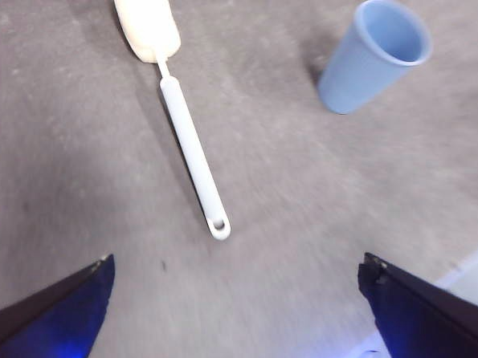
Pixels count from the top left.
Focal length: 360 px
What's the fingertip-to-target distance if the target is the blue cup?
Options: 0.352 metres | 0.161 metres
0.352 metres
Relative to the gripper, how far over to the left or right is the handle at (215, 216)?
Options: right by 0.022 metres | left by 0.022 metres
left by 0.022 metres
At what distance from the camera does the handle appear?
Options: 0.340 metres | 0.535 metres
0.340 metres
